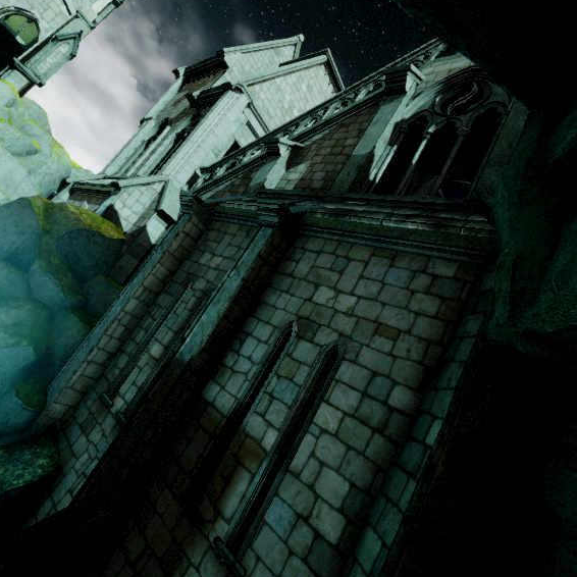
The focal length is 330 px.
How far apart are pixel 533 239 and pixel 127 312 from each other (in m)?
7.75

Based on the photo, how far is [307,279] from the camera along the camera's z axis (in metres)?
5.99

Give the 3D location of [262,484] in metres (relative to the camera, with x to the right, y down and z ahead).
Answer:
(-0.36, 2.66, 4.53)

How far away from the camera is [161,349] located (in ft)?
23.1

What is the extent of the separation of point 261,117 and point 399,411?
14.6 m

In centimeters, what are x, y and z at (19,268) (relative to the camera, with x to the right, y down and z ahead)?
(-648, -50, 792)

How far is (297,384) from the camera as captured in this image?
4994 mm

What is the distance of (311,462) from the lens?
4.31 m

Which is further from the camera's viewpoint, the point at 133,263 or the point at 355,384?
the point at 133,263

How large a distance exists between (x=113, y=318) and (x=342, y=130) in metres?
8.20

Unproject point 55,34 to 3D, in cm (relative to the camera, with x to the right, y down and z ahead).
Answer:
(-1265, -1383, 1741)

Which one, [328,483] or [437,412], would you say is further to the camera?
[328,483]

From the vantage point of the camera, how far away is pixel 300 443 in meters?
4.50

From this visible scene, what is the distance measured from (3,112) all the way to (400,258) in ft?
62.4

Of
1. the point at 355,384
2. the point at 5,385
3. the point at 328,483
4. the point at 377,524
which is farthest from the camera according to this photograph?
the point at 5,385

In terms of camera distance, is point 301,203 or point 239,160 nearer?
point 301,203

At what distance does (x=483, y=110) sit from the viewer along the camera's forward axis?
24.2 ft

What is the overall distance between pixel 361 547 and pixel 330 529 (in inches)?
16.5

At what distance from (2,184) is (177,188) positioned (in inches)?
314

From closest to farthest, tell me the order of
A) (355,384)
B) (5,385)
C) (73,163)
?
(355,384), (5,385), (73,163)

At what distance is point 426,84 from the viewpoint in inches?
339

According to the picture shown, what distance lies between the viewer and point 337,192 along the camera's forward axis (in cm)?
776

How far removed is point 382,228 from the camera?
17.9ft
